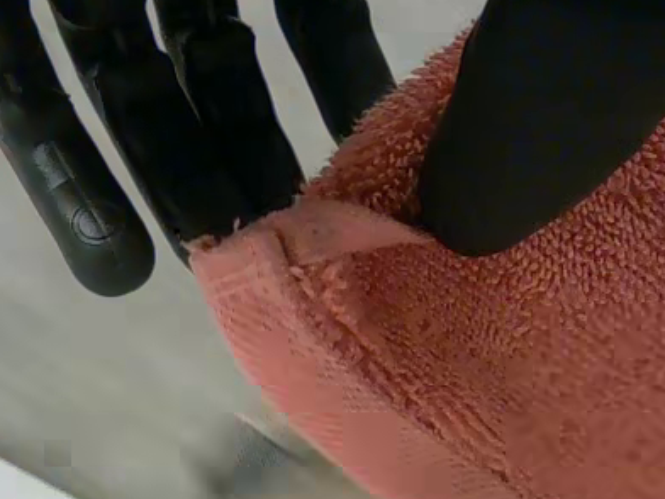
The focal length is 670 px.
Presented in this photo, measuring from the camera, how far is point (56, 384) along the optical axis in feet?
1.88

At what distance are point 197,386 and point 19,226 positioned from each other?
21.2 centimetres

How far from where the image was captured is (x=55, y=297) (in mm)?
560

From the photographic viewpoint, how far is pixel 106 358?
1.911 ft

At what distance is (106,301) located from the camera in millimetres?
575

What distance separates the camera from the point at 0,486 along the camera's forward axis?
506mm

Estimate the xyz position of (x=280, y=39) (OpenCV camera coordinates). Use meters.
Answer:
(-0.046, -0.182, 0.585)

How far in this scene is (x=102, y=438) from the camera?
59.3cm

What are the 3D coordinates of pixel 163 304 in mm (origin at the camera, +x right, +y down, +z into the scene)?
(-152, 50, 591)

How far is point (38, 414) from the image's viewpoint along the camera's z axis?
1.874 feet

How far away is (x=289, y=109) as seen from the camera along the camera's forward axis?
599mm

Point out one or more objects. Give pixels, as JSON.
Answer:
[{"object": "terry cloth", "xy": [560, 430]}]
